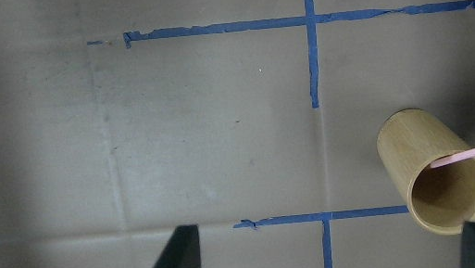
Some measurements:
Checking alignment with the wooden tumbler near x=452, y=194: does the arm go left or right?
Pretty sure it's right.

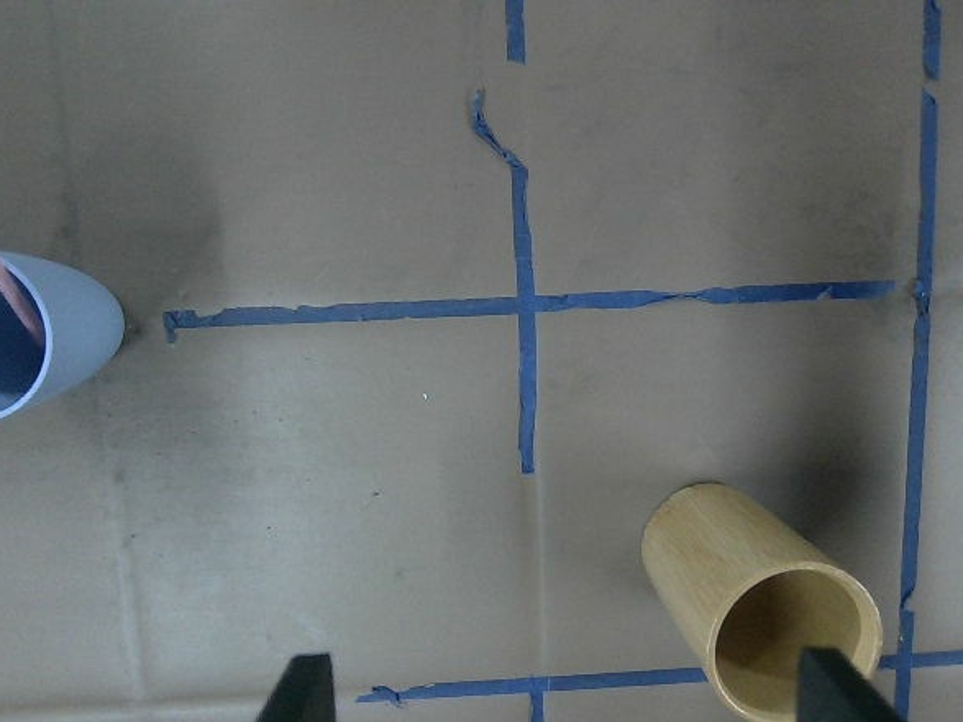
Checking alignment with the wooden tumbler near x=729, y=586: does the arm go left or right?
Pretty sure it's right.

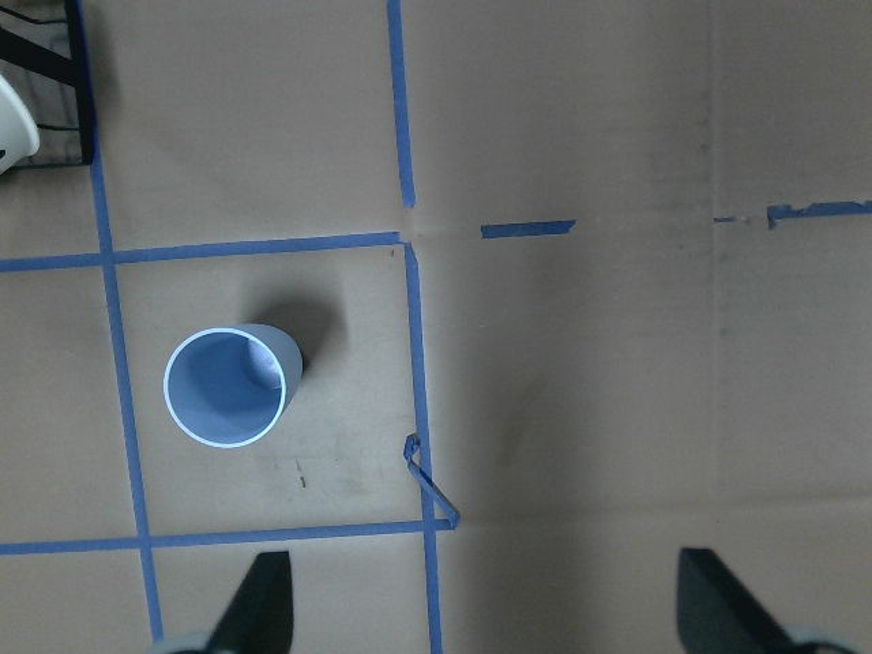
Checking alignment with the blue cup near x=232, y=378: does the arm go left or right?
Pretty sure it's left.

